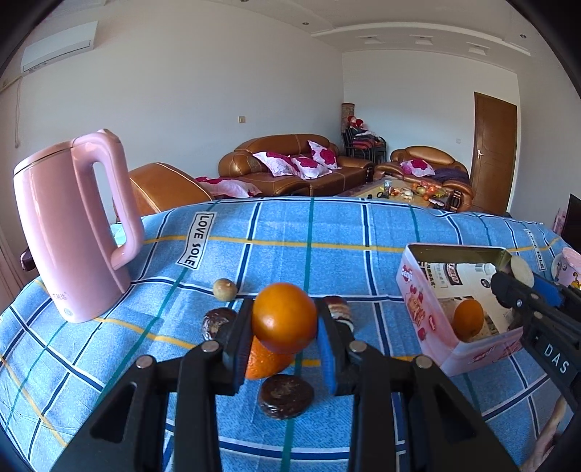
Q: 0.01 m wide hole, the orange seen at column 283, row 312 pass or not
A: No
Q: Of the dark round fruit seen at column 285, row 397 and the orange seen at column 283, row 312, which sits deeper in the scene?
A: The dark round fruit
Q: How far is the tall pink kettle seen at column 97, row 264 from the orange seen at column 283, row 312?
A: Around 0.249 m
